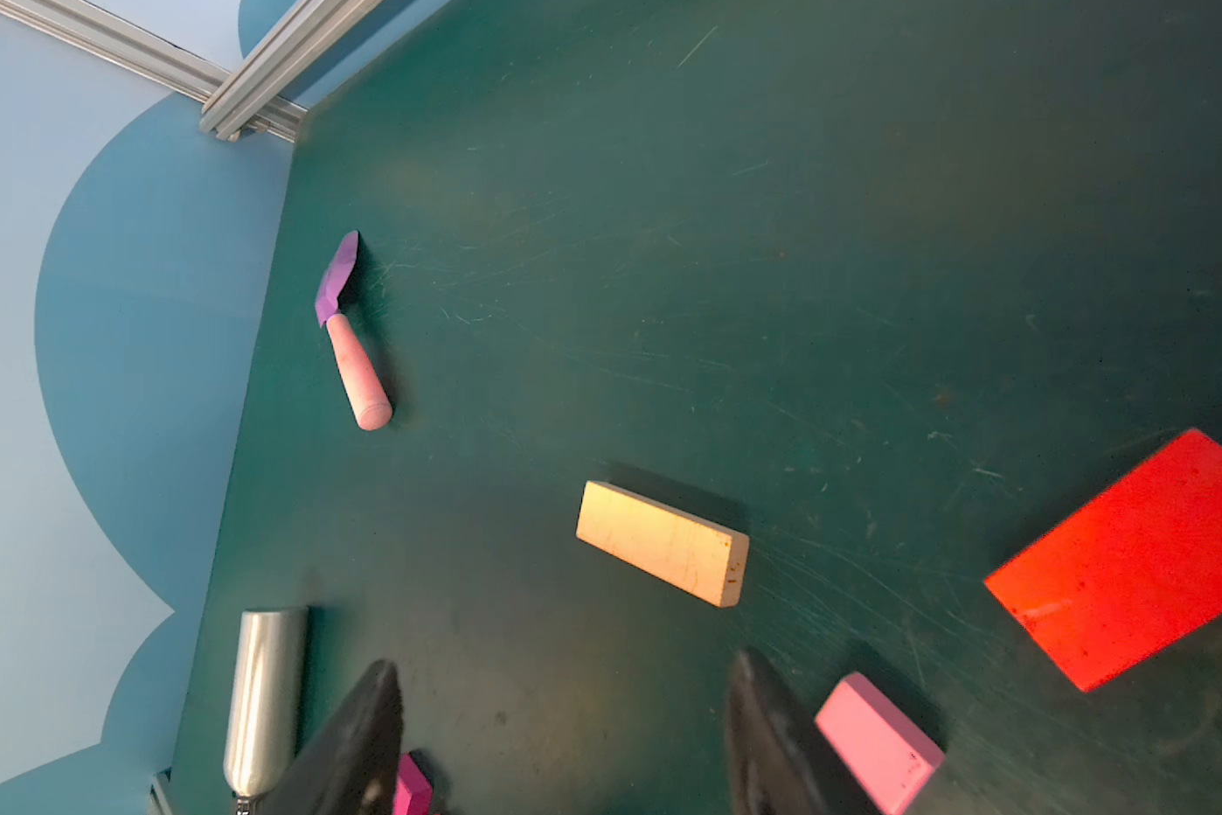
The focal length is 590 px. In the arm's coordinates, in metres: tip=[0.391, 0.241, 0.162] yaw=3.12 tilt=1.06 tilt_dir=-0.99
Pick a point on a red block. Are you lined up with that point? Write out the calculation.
Red block: pixel (1157, 562)
Spot straight below the gripper: (862, 626)
Offset right in the picture ≈ 0.075 m
Offset up in the picture ≈ 0.018 m
Picture right, in the arm's axes = (cos(yaw), sin(yaw)) = (cos(3.12), sin(3.12)) = (-1.000, 0.022)
Picture up, in the arm's axes = (-sin(yaw), cos(yaw)) = (-0.022, -1.000)
Move = offset right * picture right + offset up * picture up = 0.075 * (-1.000, 0.022) + 0.018 * (-0.022, -1.000) = (-0.075, -0.016) m
Target = tip + move = (0.391, 0.241) + (-0.075, -0.016) = (0.316, 0.225) m
Length of the move = sqrt((-0.075)^2 + (-0.016)^2) = 0.077 m
Lined up (within 0.02 m)? 0.077 >= 0.02, so no
